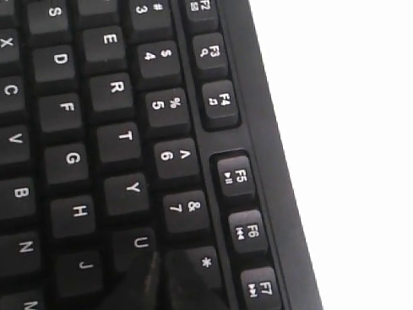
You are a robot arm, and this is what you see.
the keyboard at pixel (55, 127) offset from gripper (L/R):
left 0.04 m
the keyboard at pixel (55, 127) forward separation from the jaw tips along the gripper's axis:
0.04 m
